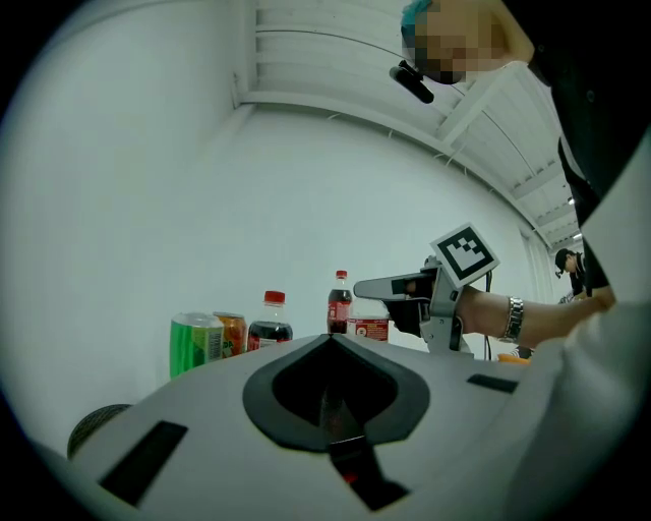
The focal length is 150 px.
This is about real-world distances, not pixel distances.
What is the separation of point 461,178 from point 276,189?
6.422 ft

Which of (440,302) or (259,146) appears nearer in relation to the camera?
(440,302)

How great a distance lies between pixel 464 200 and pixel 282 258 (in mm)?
1756

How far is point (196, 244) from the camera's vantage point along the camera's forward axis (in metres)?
0.620

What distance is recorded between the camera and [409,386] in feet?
0.151

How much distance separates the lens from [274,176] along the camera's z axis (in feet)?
2.717

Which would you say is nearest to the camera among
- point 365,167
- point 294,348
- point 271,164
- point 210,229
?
point 294,348

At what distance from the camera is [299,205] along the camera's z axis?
812 mm

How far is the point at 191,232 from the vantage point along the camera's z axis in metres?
0.625

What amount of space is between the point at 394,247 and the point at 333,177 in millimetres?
581

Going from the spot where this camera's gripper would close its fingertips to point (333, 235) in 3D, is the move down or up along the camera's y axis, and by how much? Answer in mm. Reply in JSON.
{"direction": "up", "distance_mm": 174}

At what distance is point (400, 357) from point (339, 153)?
4.081 ft

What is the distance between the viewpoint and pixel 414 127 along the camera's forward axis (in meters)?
1.057

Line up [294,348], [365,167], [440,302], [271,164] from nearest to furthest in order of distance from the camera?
[294,348] → [440,302] → [271,164] → [365,167]

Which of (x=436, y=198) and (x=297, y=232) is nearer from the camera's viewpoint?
(x=297, y=232)

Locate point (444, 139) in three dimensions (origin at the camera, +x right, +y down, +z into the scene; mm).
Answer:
(1135, -1168, 1072)

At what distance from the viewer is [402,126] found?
3.496 feet

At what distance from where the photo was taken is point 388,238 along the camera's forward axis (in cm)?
87.2

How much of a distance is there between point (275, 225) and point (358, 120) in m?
1.326

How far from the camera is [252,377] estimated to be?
0.053 meters

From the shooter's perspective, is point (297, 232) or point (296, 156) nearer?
point (297, 232)

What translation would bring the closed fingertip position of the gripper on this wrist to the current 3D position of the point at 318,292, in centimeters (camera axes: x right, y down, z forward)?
(-5.4, 10.8, 59.9)

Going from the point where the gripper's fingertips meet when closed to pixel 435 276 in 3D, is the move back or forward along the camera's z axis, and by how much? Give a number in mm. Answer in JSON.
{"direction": "forward", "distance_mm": 54}

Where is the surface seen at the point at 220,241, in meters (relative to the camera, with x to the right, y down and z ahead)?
(-0.529, -0.081, 0.658)

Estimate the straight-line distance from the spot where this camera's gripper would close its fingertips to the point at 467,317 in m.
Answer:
0.169

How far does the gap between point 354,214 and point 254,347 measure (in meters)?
0.833

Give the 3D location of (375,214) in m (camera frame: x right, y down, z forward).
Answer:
(0.289, -0.271, 0.903)
